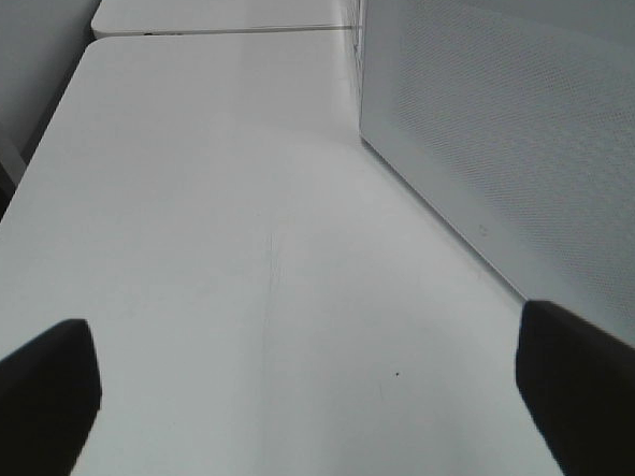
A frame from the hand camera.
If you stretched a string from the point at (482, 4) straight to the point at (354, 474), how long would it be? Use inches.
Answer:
12.0
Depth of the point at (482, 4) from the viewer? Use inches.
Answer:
12.9
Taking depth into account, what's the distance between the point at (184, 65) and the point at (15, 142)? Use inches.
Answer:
8.2
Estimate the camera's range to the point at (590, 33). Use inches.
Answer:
10.7
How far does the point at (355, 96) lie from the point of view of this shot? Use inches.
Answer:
23.3
